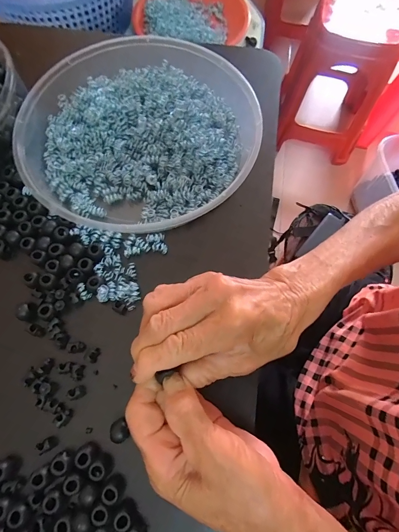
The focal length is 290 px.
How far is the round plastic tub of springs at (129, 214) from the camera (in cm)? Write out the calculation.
Opposite edges: (12, 134), (262, 134)
Actual size ≈ 25.8 cm
Size in pixels = 262 - 12 = 250 px
Depth = focal length * actual size / size in pixels = 290 * 25.8 / 250 = 29.9 cm
